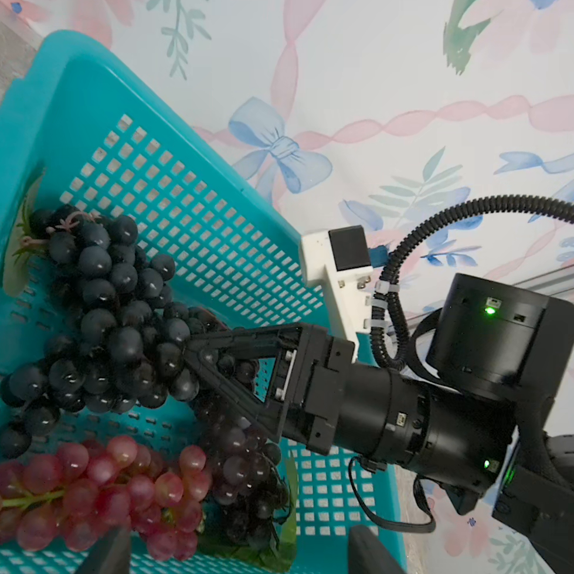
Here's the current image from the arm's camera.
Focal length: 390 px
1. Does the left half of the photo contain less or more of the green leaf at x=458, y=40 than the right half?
less
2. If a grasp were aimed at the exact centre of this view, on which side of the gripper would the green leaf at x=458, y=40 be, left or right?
right
